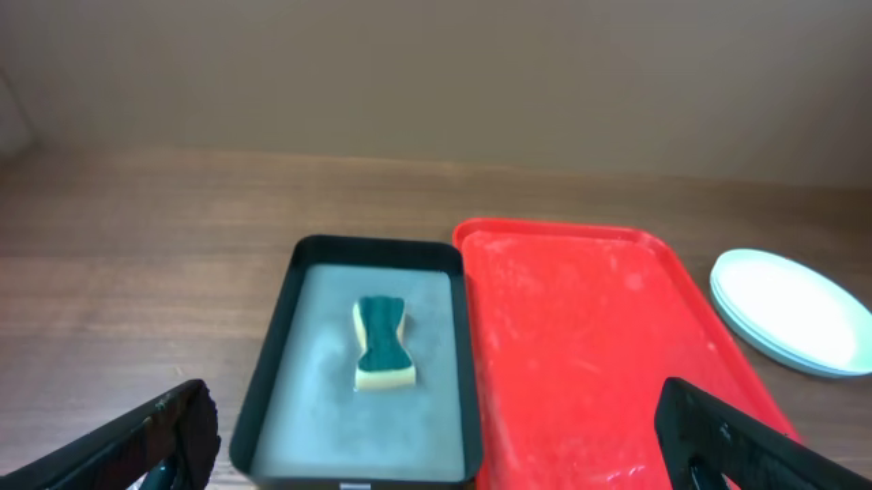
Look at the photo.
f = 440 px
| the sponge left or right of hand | left |
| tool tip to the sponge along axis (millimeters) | 232 |
